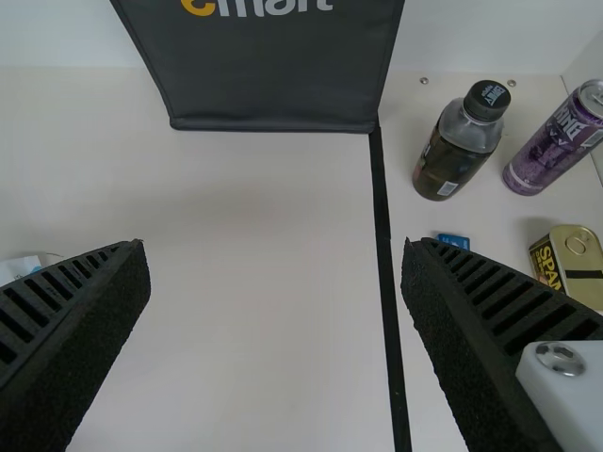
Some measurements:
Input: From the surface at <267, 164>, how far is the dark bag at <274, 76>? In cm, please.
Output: About 11.7 cm.
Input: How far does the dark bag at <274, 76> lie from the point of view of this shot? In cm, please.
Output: About 45.7 cm.
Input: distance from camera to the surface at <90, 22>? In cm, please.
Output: About 52.8 cm.
